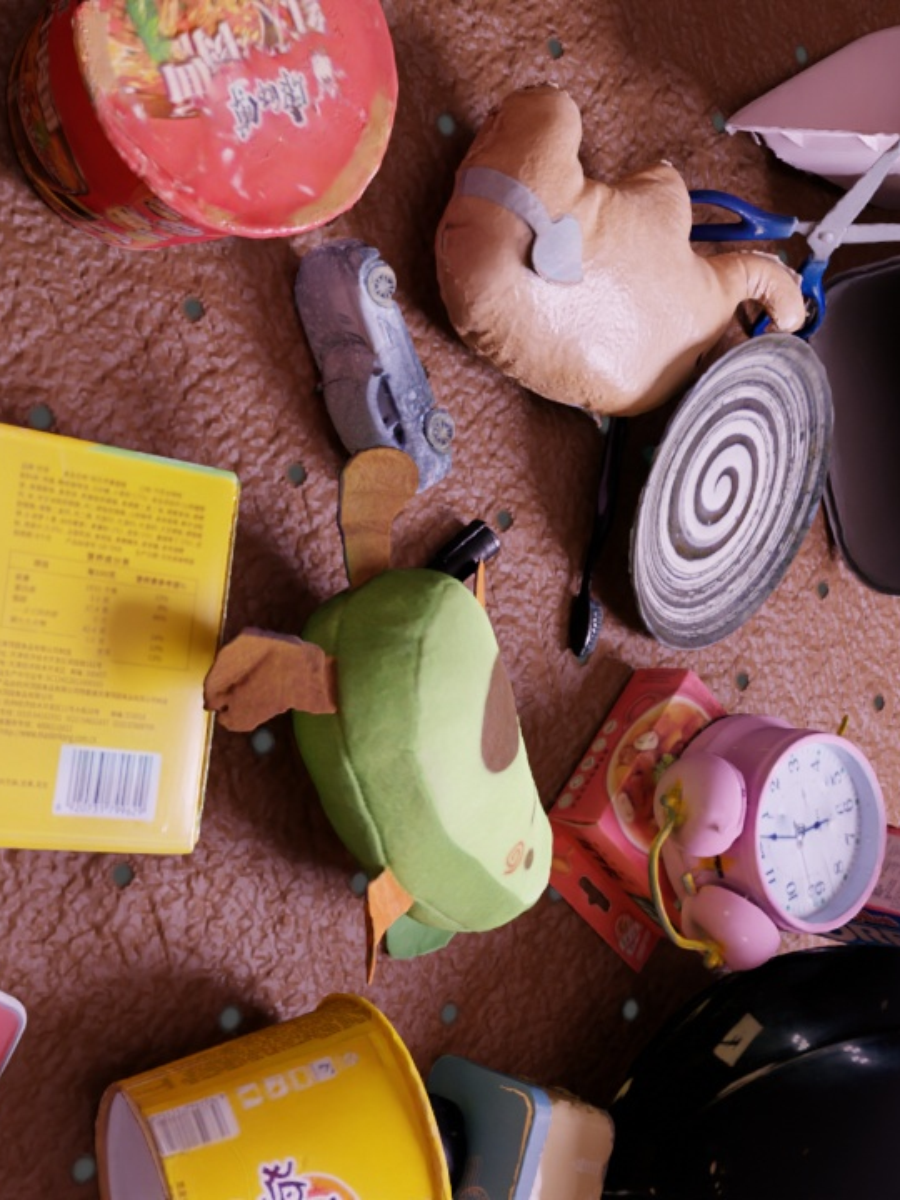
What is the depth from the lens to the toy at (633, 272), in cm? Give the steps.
Edge pixels: (503, 100), (795, 329)
Real size parallel to the image plane ≈ 18.8 cm
Apparent size = √((795 - 503)² + (329 - 100)²) = 371 px
Focal length ≈ 1530 px
Depth = focal length × real size / apparent size = 1530 × 18.8 / 371 = 77.5 cm
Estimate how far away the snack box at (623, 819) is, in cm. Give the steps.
Edge pixels: (690, 672), (609, 946)
Real size parallel to the image plane ≈ 15.3 cm
Apparent size = √((690 - 609)² + (946 - 672)²) = 286 px
Depth = focal length × real size / apparent size = 1530 × 15.3 / 286 = 81.8 cm
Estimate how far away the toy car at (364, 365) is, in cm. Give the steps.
Edge pixels: (322, 244), (420, 492)
Real size parallel to the image plane ≈ 12.2 cm
Apparent size = √((420 - 322)² + (492 - 244)²) = 267 px
Depth = focal length × real size / apparent size = 1530 × 12.2 / 267 = 69.9 cm
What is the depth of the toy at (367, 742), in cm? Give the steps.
Edge pixels: (339, 515), (550, 871)
Real size parallel to the image plane ≈ 18.2 cm
Apparent size = √((550 - 339)² + (871 - 515)²) = 414 px
Depth = focal length × real size / apparent size = 1530 × 18.2 / 414 = 67.3 cm
